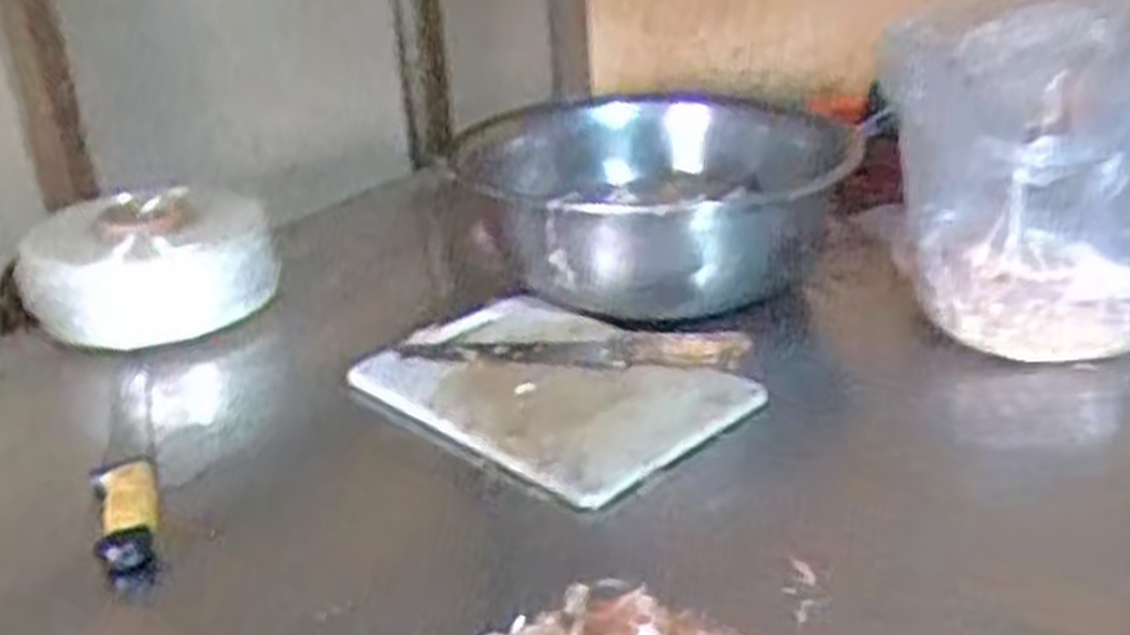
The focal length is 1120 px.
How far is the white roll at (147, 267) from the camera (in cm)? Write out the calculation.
Edges: (16, 289), (274, 244)
True size ≈ 27.2 cm
Apparent size = √((274 − 16)² + (289 − 244)²) = 262 px
Depth = focal length × true size / apparent size = 1120 × 27.2 / 262 = 116.3 cm
